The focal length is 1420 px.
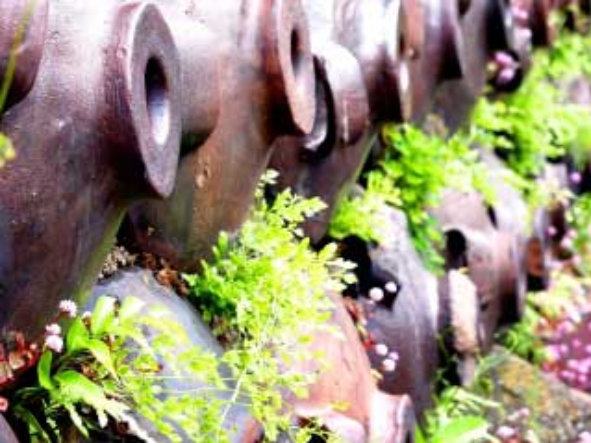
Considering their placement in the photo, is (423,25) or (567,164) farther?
(567,164)

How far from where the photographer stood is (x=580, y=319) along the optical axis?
329cm

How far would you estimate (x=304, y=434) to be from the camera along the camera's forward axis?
5.26 feet

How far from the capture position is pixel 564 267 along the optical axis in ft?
12.1

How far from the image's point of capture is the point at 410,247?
8.01 feet

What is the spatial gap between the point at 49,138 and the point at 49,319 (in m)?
0.20

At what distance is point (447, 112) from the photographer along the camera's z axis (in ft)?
10.4

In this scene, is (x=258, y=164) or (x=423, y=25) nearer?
(x=258, y=164)

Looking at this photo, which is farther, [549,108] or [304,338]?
[549,108]

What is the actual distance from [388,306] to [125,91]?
114 cm

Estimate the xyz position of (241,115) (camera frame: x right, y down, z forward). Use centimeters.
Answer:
(-6, -12, 165)

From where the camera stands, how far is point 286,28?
1.68m

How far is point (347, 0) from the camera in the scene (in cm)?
221

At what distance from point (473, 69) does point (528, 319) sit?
574mm

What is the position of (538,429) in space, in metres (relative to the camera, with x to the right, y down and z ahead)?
(0.45, 0.38, 2.65)

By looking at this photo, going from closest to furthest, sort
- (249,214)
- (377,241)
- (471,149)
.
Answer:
(249,214) → (377,241) → (471,149)

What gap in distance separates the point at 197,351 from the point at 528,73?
2.78m

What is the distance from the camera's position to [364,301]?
2.24 meters

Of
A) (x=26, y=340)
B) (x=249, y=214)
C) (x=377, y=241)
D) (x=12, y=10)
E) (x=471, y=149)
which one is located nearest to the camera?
(x=12, y=10)

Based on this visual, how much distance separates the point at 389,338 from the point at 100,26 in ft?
3.70

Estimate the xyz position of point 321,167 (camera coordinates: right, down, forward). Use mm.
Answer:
(39, -81, 2128)

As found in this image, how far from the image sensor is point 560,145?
150 inches

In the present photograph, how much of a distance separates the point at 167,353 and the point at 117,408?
0.13 meters
